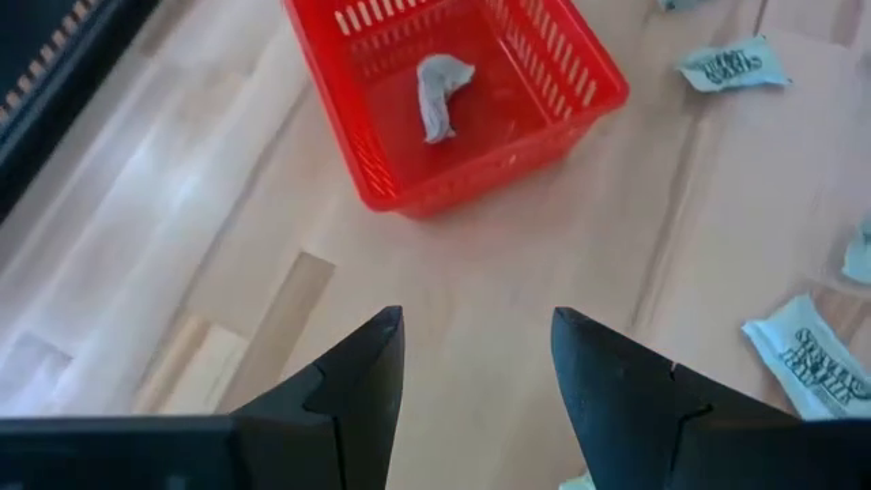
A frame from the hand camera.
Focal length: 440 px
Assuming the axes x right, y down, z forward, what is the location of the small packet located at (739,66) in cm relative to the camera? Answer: (15.1, -9.2, 22.0)
